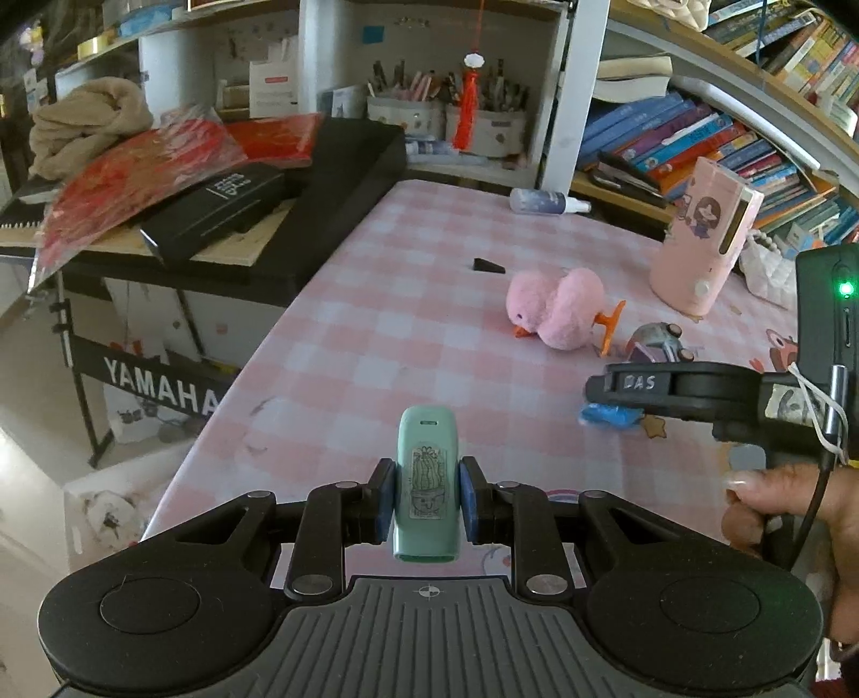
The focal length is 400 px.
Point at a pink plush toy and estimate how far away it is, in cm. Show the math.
Location: (556, 308)
Endpoints: (559, 349), (569, 272)
Size in the image = sqrt((569 - 559)**2 + (349 - 272)**2) = 78 px
Real size ~ 6.1 cm
Distance = focal length * real size / size in the image = 400 * 6.1 / 78 = 31.3 cm
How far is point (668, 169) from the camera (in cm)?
51.3
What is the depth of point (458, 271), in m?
0.382
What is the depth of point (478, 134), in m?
0.620
